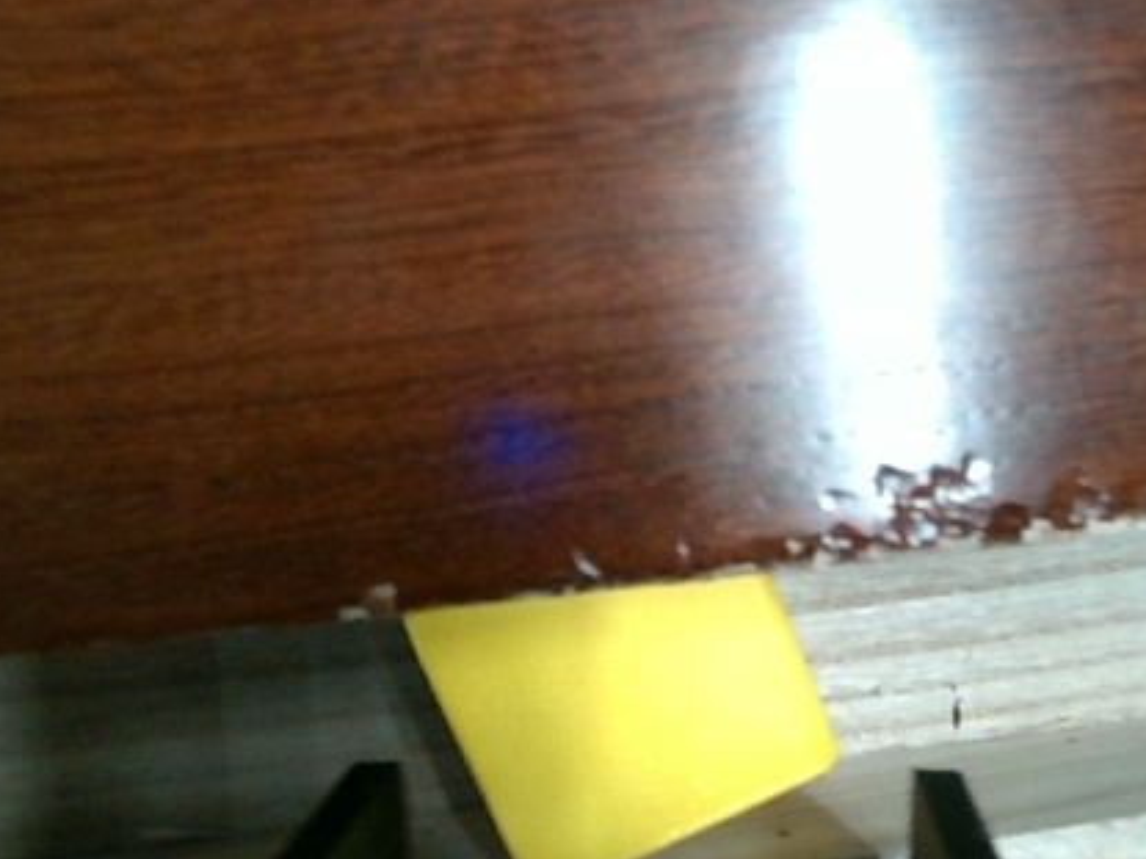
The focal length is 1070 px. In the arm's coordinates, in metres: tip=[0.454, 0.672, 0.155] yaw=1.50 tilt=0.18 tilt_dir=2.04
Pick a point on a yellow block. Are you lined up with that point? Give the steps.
Yellow block: at (633, 716)
Spot straight below the gripper: (665, 811)
Error right in the picture ≈ -0.004 m
Error up in the picture ≈ 0.016 m
Picture right, in the arm's axes = (cos(yaw), sin(yaw)) = (cos(1.50), sin(1.50)) = (0.071, 0.997)
Picture up, in the arm's axes = (-sin(yaw), cos(yaw)) = (-0.997, 0.071)
Move = error right × picture right + error up × picture up = -0.004 × (0.071, 0.997) + 0.016 × (-0.997, 0.071) = (-0.016, -0.003) m
Goal = tip + move = (0.454, 0.672) + (-0.016, -0.003) = (0.438, 0.669) m
Distance to move = √((-0.016)² + (-0.003)²) = 0.016 m
Lined up (within 0.02 m)? 0.016 < 0.02, so yes
